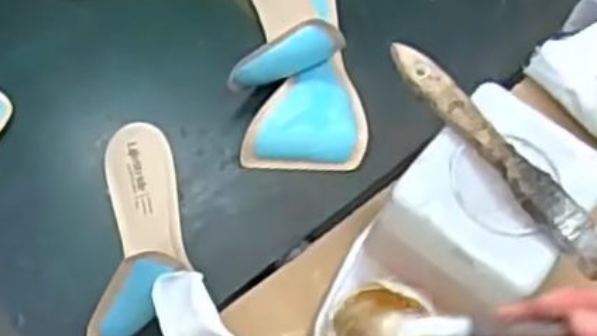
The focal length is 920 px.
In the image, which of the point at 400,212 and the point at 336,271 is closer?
the point at 400,212

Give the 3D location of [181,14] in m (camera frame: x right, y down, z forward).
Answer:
(-0.098, -0.128, 0.762)

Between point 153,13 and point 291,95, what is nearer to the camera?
point 291,95

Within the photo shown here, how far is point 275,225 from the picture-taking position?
2.218 feet

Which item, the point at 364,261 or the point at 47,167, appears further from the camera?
the point at 47,167

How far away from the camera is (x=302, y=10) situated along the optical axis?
2.488ft

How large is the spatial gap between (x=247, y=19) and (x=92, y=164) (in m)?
0.182

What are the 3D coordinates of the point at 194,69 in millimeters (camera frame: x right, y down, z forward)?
(-84, -79, 736)

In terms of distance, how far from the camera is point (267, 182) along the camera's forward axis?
691 millimetres

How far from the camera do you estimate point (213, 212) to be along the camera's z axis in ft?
2.238

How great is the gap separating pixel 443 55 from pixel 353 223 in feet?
0.638

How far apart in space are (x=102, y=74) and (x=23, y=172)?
109 millimetres

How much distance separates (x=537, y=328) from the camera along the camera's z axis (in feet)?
1.374

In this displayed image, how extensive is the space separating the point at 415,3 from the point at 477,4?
0.053 meters

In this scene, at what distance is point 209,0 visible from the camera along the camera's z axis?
0.767 meters

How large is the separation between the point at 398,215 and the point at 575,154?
0.115 metres

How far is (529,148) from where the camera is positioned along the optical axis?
576 millimetres

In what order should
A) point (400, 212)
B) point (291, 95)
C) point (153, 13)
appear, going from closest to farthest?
point (400, 212), point (291, 95), point (153, 13)

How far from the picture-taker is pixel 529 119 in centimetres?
58.5

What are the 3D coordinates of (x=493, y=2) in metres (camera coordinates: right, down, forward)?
(0.163, -0.140, 0.799)

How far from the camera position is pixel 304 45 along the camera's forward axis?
0.687 meters

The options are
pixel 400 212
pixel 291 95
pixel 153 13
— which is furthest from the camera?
pixel 153 13

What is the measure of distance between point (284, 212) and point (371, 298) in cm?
11.4
